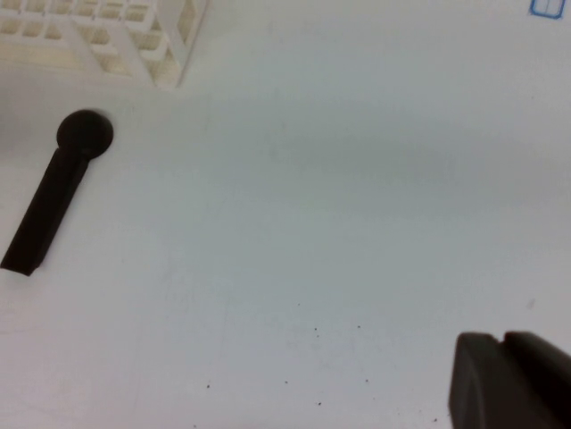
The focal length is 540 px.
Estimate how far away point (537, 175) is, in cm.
41.5
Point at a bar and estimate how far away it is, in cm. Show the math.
Pixel: (58, 192)
Edge pixels: (16, 271), (96, 112)
Span in pixels = sqrt((96 - 16)^2 + (271 - 112)^2) = 178 px
True span: about 14.2 cm
Distance from the camera = focal length * true span / span in pixels = 540 * 14.2 / 178 = 43.1 cm
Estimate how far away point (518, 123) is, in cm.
43.1
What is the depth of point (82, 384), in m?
0.384
